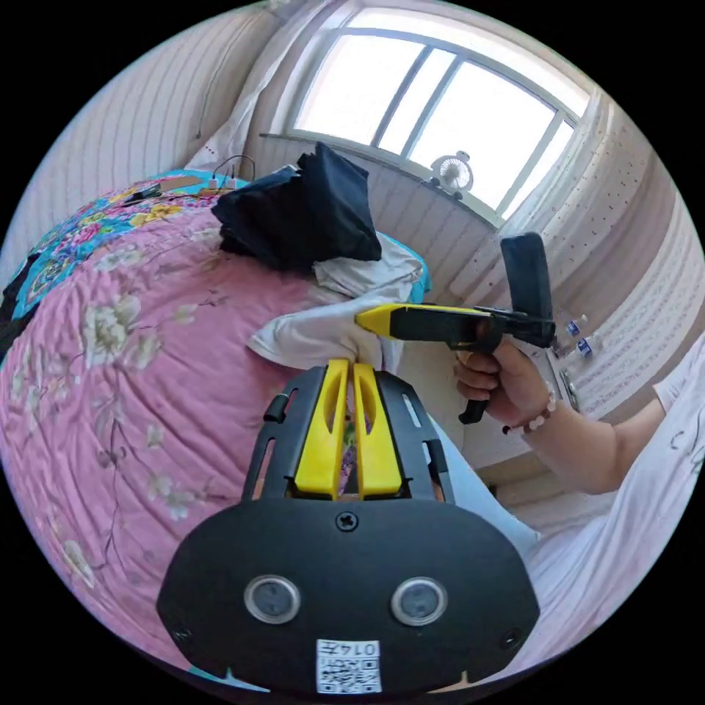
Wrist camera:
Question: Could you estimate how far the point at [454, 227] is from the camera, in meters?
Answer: Its depth is about 1.163 meters.

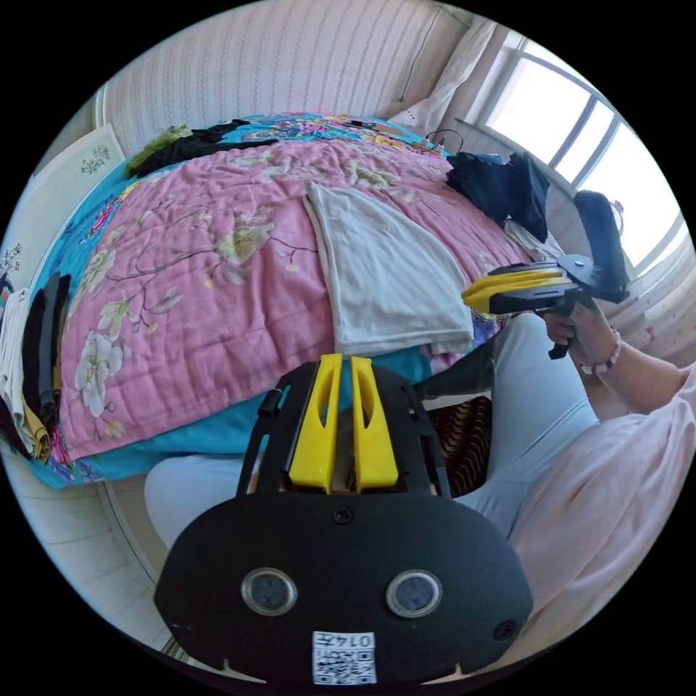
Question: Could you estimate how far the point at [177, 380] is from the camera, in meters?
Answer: Its depth is about 0.198 meters.

